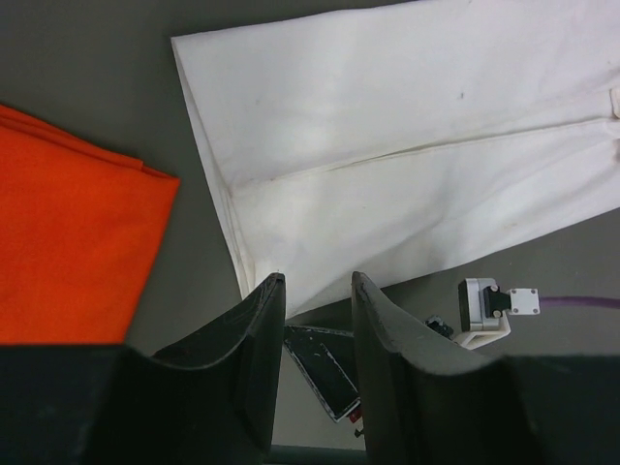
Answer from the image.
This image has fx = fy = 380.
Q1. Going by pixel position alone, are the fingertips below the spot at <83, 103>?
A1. Yes.

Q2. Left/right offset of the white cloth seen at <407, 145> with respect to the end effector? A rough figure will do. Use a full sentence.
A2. With respect to the gripper tips, the lateral displacement of the white cloth seen at <407, 145> is 8 cm right.

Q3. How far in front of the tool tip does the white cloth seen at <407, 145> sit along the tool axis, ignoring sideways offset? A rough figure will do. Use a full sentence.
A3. The forward distance from the fingertips along the approach axis to the white cloth seen at <407, 145> is 19 cm.

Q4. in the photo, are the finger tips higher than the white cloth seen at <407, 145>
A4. No.

